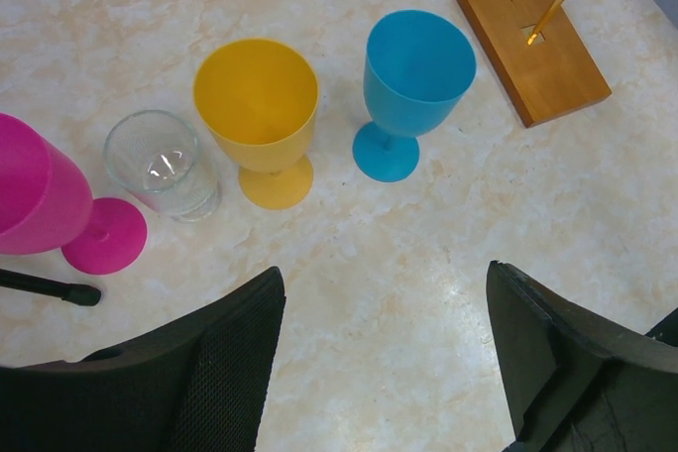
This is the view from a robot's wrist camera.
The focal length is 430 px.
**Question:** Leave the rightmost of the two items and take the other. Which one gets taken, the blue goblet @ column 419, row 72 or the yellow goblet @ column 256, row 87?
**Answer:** the yellow goblet

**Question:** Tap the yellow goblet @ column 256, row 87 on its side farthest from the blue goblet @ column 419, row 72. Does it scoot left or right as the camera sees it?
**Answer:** right

